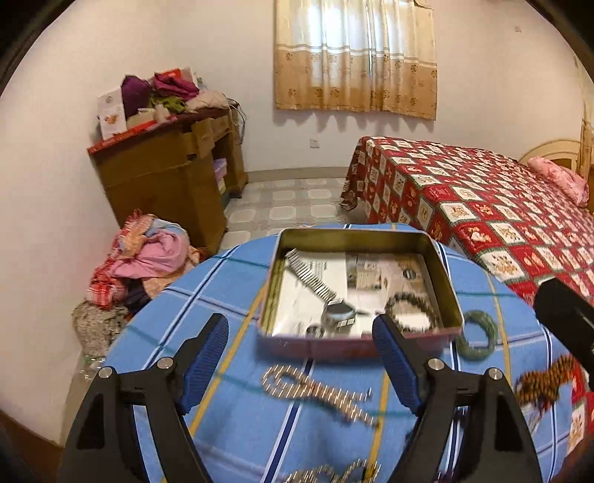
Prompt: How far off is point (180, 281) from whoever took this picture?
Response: 0.9 ft

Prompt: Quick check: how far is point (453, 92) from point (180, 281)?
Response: 8.5 ft

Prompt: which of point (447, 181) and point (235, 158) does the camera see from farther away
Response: point (235, 158)

